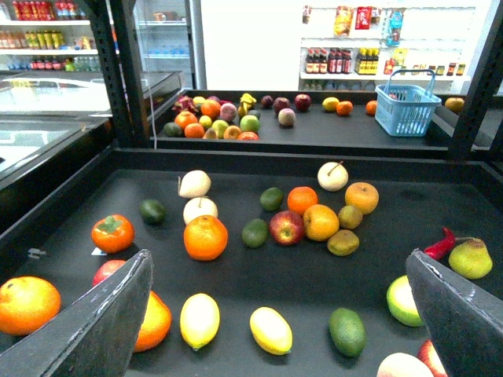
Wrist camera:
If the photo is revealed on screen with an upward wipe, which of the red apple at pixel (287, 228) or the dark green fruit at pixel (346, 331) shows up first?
the dark green fruit
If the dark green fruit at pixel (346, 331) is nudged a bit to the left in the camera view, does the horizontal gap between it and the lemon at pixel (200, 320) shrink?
yes
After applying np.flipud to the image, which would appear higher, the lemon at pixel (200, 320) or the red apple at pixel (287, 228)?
the lemon
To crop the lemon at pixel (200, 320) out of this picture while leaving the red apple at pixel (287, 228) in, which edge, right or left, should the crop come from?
left
